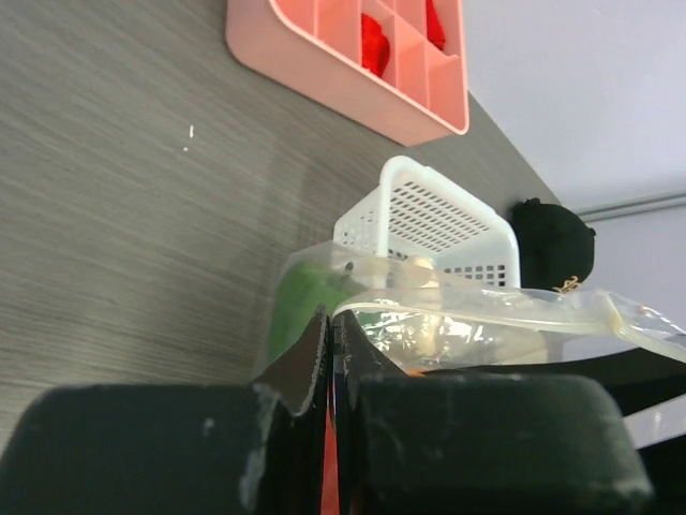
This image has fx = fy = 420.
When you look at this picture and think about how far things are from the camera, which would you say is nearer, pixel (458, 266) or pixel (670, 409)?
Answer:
pixel (670, 409)
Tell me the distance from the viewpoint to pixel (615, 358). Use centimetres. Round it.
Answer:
18 cm
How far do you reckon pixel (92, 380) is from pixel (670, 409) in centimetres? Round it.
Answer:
32 cm
